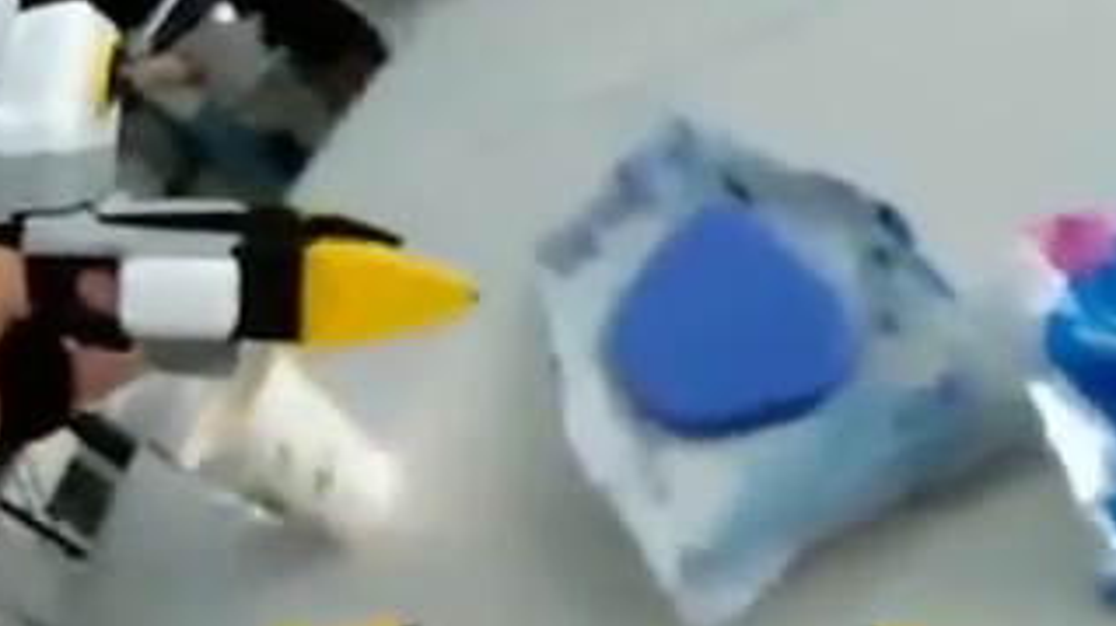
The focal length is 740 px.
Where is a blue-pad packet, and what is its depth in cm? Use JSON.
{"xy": [718, 508], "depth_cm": 19.5}
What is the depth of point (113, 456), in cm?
69.0
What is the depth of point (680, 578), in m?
0.179
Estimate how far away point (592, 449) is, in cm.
23.8
